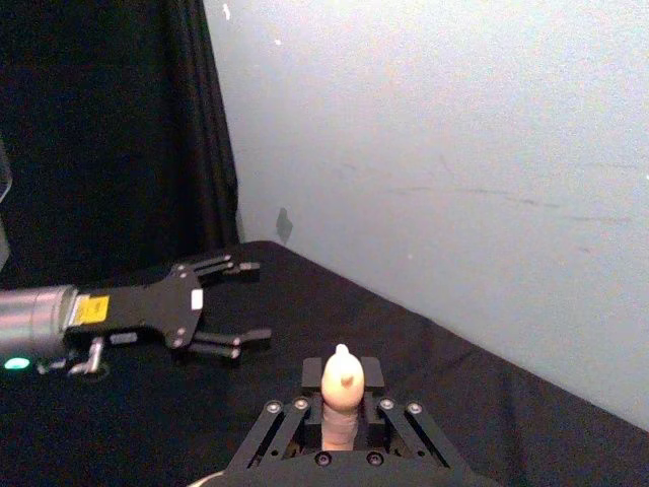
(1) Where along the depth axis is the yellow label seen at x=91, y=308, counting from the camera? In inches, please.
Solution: 11.9 inches.
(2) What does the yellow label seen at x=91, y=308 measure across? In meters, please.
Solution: 0.023 meters.
